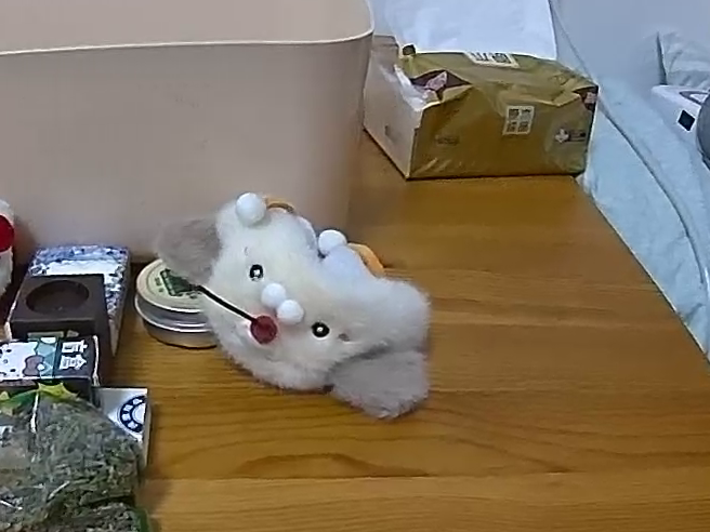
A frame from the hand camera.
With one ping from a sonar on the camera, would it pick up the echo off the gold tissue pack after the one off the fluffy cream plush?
Yes
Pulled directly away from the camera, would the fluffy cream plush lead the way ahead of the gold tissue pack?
No
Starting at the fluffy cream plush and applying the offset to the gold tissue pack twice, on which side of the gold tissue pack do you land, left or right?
Right
